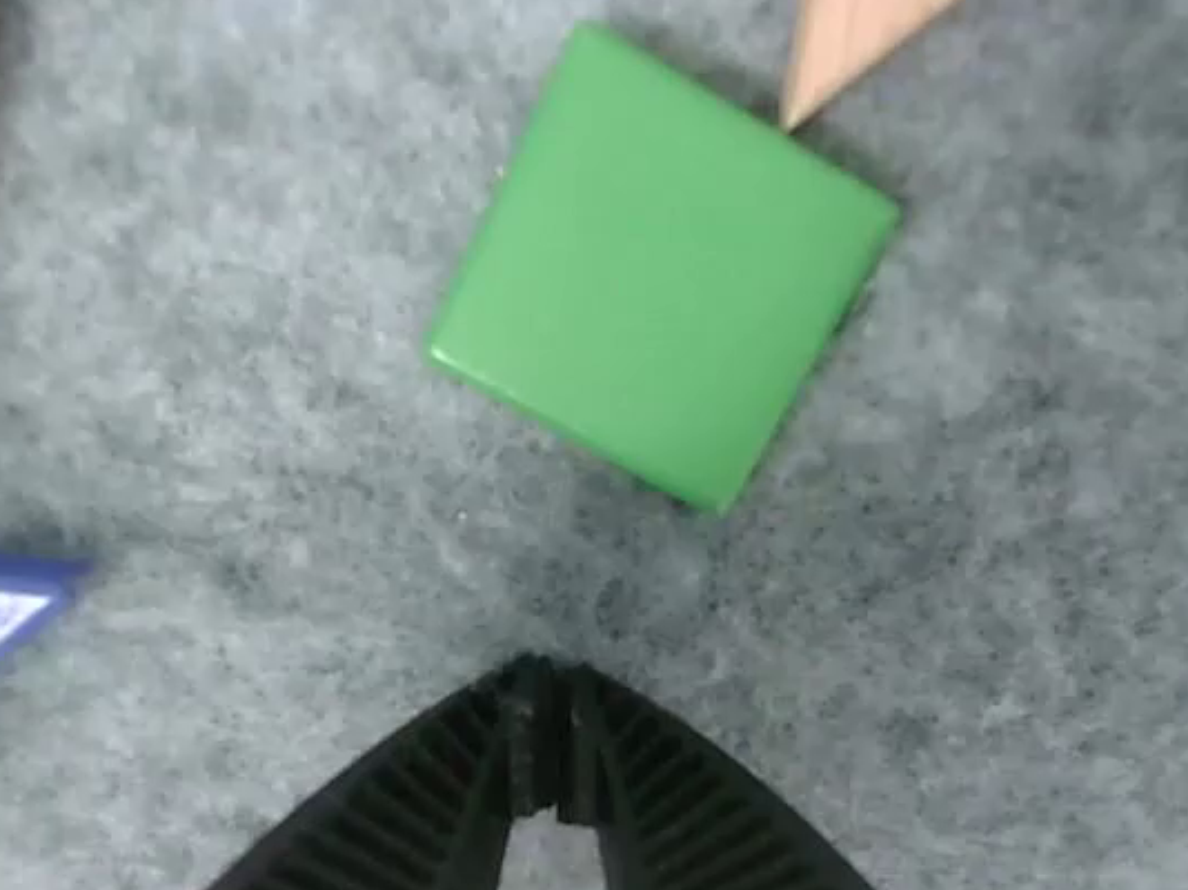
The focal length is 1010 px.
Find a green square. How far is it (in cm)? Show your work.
Pixel: (666, 261)
Opposite edges: (563, 433), (745, 111)
Apparent size = √((745 - 563)² + (433 - 111)²) = 370 px
True size ≈ 3.4 cm
Distance = focal length × true size / apparent size = 1010 × 3.4 / 370 = 9.3 cm
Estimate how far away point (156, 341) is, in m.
0.10
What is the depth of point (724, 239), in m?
0.10
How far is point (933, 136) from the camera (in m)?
0.10
